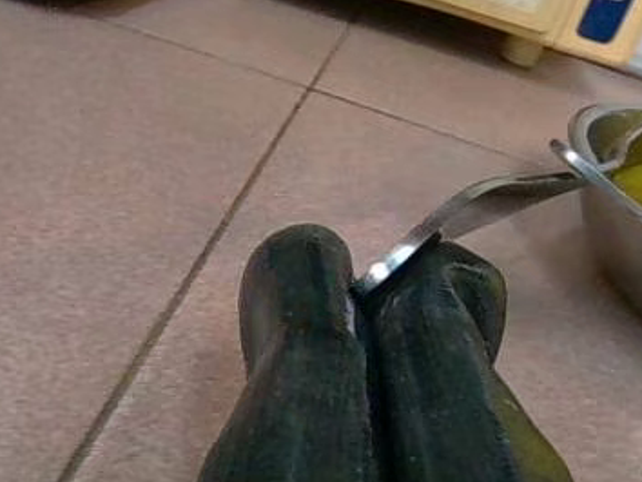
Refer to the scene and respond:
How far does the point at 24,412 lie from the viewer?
0.114m

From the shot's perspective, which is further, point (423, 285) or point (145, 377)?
point (145, 377)

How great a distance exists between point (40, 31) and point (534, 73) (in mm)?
244

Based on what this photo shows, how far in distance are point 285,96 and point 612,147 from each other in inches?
4.28

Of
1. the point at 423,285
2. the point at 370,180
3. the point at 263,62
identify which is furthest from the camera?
the point at 263,62

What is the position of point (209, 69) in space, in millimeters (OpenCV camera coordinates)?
(-39, -60, 258)

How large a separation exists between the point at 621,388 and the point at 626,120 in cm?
10.3

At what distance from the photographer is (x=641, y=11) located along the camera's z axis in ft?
1.098

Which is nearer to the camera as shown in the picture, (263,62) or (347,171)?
(347,171)

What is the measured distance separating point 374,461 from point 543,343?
11.6cm

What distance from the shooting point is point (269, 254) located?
0.348 ft

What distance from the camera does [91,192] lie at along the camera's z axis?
0.563 feet

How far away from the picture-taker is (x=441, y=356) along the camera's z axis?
0.234ft

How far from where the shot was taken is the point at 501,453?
61mm

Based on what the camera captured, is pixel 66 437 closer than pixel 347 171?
Yes

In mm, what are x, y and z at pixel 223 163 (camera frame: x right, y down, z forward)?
(-27, -21, 203)

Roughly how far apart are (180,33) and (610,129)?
159 mm

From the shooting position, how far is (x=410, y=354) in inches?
2.88

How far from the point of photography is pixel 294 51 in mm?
301

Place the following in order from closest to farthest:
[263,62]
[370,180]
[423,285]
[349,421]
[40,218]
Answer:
[349,421], [423,285], [40,218], [370,180], [263,62]

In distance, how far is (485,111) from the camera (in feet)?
1.000

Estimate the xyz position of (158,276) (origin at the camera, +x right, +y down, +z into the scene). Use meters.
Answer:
(-0.034, 0.007, 0.153)

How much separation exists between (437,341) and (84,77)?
183 mm
